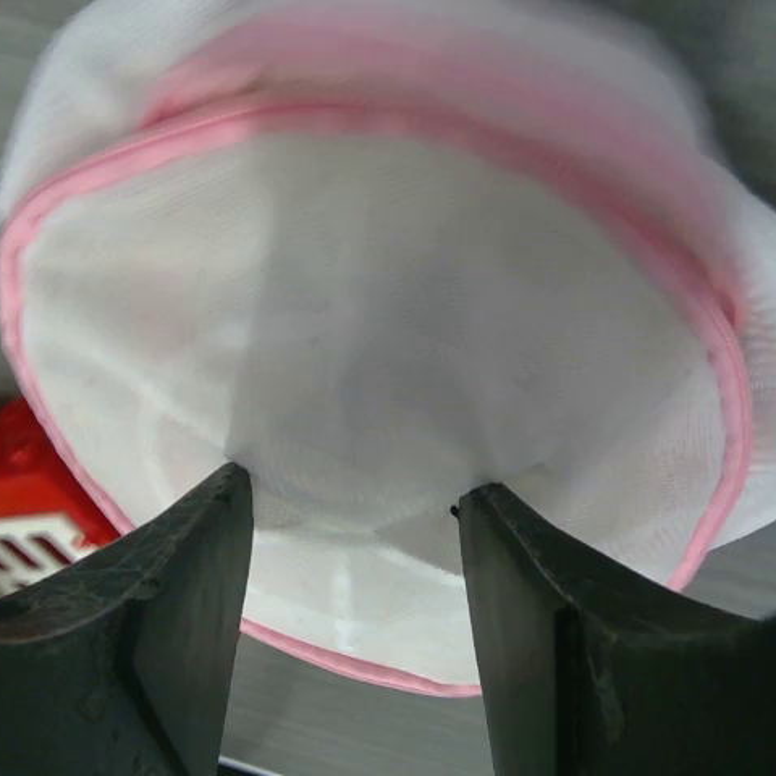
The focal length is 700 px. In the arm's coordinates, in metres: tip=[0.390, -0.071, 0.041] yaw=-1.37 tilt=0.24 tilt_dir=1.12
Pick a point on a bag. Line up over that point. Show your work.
Bag: pixel (398, 270)
Where the gripper would land: (354, 481)
Offset right in the picture ≈ 0.008 m
Offset up in the picture ≈ 0.054 m
Picture right, in the arm's axes = (cos(yaw), sin(yaw)) = (cos(-1.37), sin(-1.37)) = (0.199, -0.980)
Picture up, in the arm's axes = (-sin(yaw), cos(yaw)) = (0.980, 0.199)
Move = offset right · picture right + offset up · picture up = 0.008 · (0.199, -0.980) + 0.054 · (0.980, 0.199) = (0.055, 0.003) m
New position = tip + move = (0.390, -0.071) + (0.055, 0.003) = (0.445, -0.068) m
Length of the move = √(0.055² + 0.003²) = 0.055 m
Lined up before the move (within 0.02 m)? 0.055 ≥ 0.02, so no
